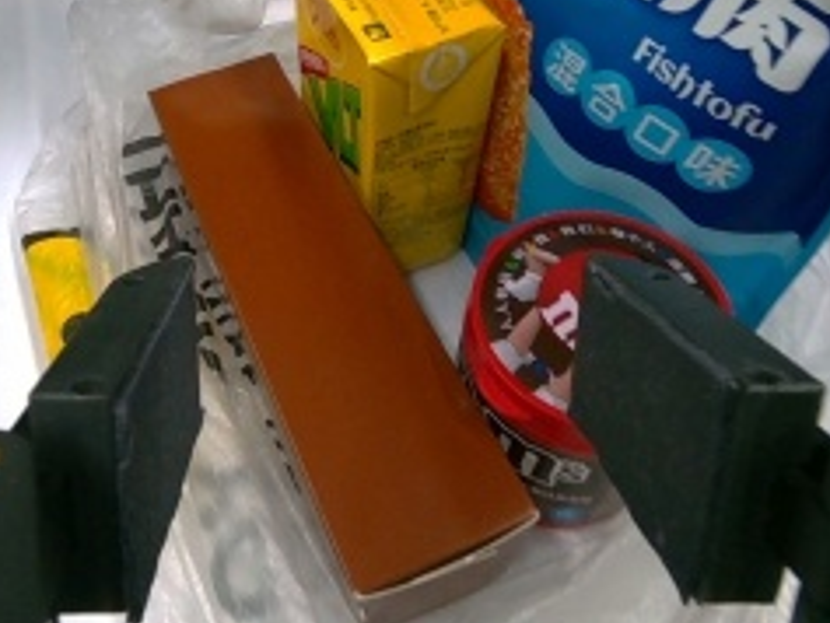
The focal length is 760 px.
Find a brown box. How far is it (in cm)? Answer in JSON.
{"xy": [422, 505], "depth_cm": 17.9}
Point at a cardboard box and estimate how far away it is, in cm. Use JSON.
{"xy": [400, 29], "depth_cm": 20.2}
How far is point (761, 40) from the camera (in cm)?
15.6
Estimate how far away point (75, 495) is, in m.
0.07
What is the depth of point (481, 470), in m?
0.18
